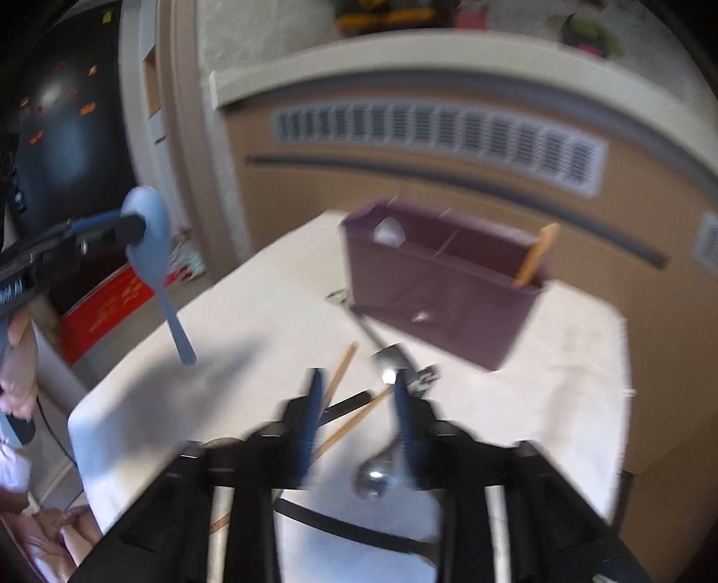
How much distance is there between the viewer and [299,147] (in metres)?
0.465

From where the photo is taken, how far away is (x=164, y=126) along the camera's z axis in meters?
0.483

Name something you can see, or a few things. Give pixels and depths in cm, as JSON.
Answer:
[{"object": "wooden chopstick", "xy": [537, 255], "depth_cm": 19.7}, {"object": "box", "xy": [440, 278], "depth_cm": 20.1}, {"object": "white spoon", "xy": [390, 230], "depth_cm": 28.2}]

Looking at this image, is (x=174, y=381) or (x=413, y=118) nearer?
(x=174, y=381)

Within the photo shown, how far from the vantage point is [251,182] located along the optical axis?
610 mm

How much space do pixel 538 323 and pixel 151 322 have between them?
1455 millimetres

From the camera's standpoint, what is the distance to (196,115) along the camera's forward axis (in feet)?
1.483

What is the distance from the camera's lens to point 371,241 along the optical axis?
21.9cm

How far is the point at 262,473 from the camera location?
6.2 centimetres

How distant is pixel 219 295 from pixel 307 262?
131 millimetres

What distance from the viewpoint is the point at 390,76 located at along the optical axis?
0.292 m

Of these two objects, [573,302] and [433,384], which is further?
[573,302]

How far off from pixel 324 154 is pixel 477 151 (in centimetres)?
27.2

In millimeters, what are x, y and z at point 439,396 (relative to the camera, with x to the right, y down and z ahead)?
(69, 77, 216)

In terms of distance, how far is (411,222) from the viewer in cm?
26.9

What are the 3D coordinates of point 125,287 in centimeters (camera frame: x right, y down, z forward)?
(-146.2, -10.6, 129.1)

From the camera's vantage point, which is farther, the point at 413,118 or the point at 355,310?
the point at 413,118

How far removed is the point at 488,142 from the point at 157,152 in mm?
1858
